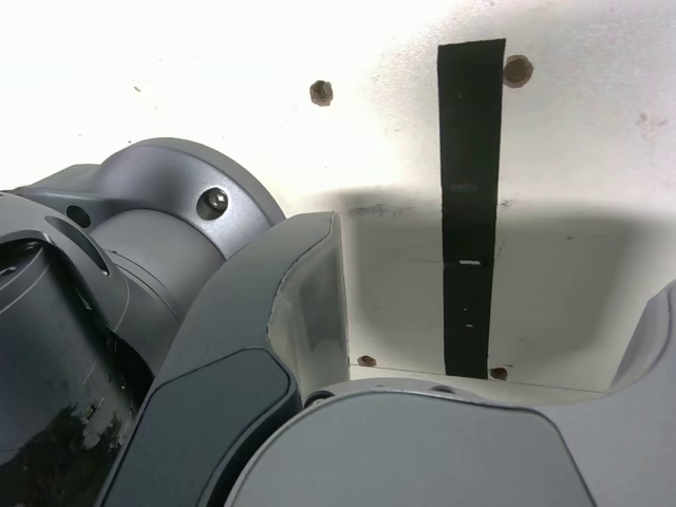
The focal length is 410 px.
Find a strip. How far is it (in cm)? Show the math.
Pixel: (470, 211)
Edges: (441, 206), (496, 209)
Size in pixels = √((496 - 441)² + (209 - 206)²) = 55 px
True size ≈ 2.0 cm
Distance from the camera = focal length · true size / size in pixels = 410 · 2.0 / 55 = 14.9 cm
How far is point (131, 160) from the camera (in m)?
0.167
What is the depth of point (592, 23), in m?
0.115
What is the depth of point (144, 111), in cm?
16.9
